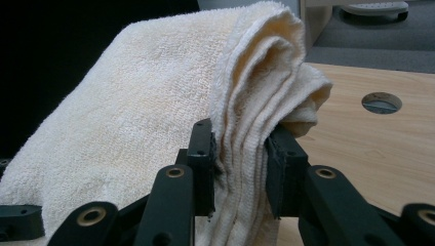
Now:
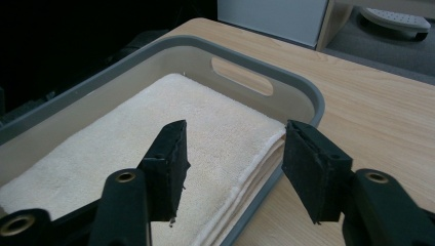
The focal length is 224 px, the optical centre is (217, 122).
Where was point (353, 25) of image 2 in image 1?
[337, 20]
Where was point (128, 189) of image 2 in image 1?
on the gripper
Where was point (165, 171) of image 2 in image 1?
on the gripper
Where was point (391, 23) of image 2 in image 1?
[370, 11]
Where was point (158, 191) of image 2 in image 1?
on the gripper
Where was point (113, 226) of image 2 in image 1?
on the gripper
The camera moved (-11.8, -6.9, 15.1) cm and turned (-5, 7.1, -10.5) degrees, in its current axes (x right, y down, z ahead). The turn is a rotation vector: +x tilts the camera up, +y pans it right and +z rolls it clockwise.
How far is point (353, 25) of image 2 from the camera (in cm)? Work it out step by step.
Match in image 1: (337, 20)
Lens distortion: small
Corrected for the turn = (337, 20) rotated by (5, -7.1, 10.5) degrees = (325, 24)
Shift in x = 325 - 353 = -28 px
Pixels from centre = 325 - 217 = 108 px
Depth = (focal length * move right - pixels from centre * move ahead) / shift = (224 * (-11.8) - 108 * 15.1) / (-28) = (-2643.2 - 1630.8) / (-28) = -4274 / (-28) = 152.6 cm
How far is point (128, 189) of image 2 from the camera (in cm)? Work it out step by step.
Match in image 1: it moves with the camera, so can't triangulate
Depth by eye: about 6.1 cm
